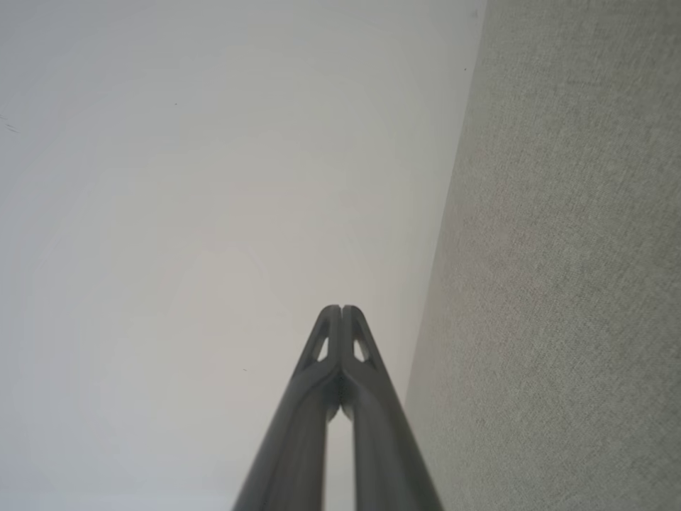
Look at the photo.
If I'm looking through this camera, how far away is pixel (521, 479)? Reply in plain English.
The depth is 22.6 centimeters.
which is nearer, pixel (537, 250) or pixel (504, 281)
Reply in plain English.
Pixel (537, 250), it seems.
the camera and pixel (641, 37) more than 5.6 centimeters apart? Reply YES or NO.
YES
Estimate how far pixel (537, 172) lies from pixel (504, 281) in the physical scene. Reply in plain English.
Straight line: 8.1 centimeters.
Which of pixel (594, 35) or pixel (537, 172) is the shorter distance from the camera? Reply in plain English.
Pixel (594, 35) is closer.
